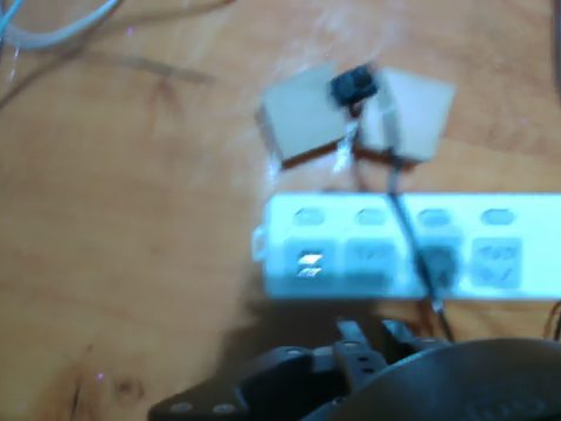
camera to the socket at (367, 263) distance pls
14.2 in
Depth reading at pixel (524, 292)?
14.2 in
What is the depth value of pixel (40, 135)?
15.5 in
